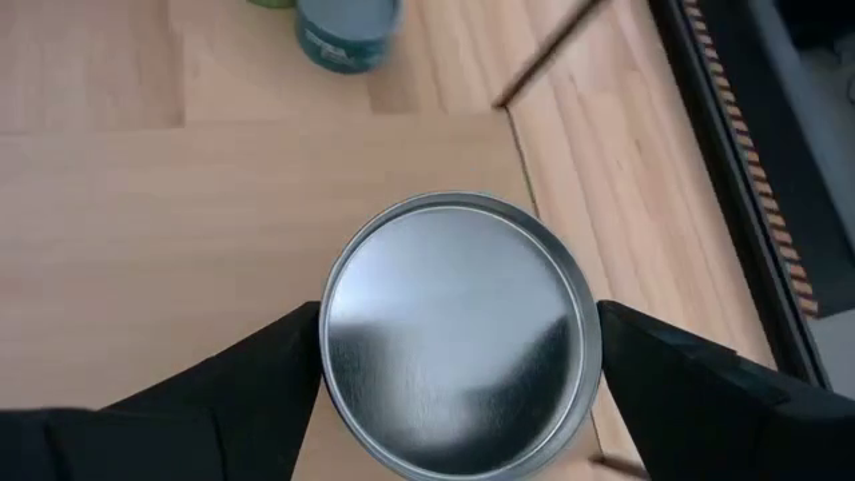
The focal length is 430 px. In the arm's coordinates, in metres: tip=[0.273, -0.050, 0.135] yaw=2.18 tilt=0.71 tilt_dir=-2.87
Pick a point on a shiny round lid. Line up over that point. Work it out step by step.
Shiny round lid: pixel (461, 353)
Going straight down, the gripper lands at: (466, 317)
Gap right in the picture ≈ -0.005 m
Gap up in the picture ≈ -0.009 m
Picture right, in the arm's axes = (cos(yaw), sin(yaw)) = (cos(2.18), sin(2.18)) = (-0.572, 0.820)
Picture up, in the arm's axes = (-sin(yaw), cos(yaw)) = (-0.820, -0.572)
Move = gap right × picture right + gap up × picture up = -0.005 × (-0.572, 0.820) + (-0.009) × (-0.820, -0.572) = (0.010, 0.001) m
New position = tip + move = (0.273, -0.050) + (0.010, 0.001) = (0.283, -0.049) m
Length of the move = √(0.010² + 0.001²) = 0.010 m
Already lined up (within 0.02 m)? 0.010 < 0.02, so yes
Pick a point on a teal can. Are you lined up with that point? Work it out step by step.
Teal can: pixel (345, 27)
Going straight down, the gripper lands at: (466, 317)
Gap right in the picture ≈ -0.029 m
Gap up in the picture ≈ 0.190 m
Picture right, in the arm's axes = (cos(yaw), sin(yaw)) = (cos(2.18), sin(2.18)) = (-0.572, 0.820)
Picture up, in the arm's axes = (-sin(yaw), cos(yaw)) = (-0.820, -0.572)
Move = gap right × picture right + gap up × picture up = -0.029 × (-0.572, 0.820) + 0.190 × (-0.820, -0.572) = (-0.139, -0.132) m
New position = tip + move = (0.273, -0.050) + (-0.139, -0.132) = (0.134, -0.182) m
Length of the move = √((-0.139)² + (-0.132)²) = 0.192 m
Lined up (within 0.02 m)? 0.192 ≥ 0.02, so no
